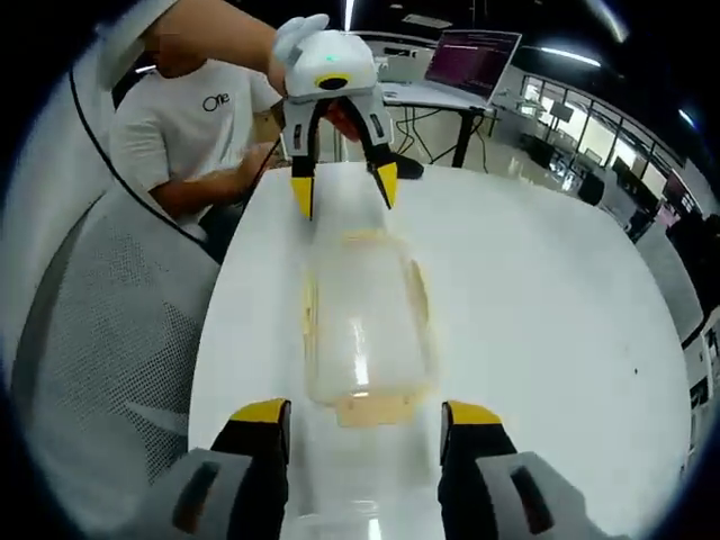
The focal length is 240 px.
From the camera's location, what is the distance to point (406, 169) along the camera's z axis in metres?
0.386

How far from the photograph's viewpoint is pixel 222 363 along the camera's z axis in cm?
18.3

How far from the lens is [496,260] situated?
27.3cm

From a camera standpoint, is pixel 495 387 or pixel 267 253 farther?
pixel 267 253

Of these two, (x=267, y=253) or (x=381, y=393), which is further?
(x=267, y=253)

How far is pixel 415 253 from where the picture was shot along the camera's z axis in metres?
0.273

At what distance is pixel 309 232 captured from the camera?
0.291 m

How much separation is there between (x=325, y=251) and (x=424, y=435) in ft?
0.706

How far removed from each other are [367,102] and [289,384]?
0.863 ft

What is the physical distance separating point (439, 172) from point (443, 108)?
15.1cm

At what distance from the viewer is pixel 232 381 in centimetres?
17.3

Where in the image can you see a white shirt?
(180, 135)

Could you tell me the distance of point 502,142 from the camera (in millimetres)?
3218

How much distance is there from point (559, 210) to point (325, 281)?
1.816 feet

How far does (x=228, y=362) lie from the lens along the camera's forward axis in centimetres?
18.4

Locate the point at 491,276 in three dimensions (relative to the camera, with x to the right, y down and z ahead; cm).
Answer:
(15.6, -1.1, 25.6)

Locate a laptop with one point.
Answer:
[471,57]

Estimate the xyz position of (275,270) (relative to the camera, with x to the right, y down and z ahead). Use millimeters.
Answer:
(-96, -16, 251)

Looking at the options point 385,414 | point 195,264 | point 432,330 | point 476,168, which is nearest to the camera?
point 385,414
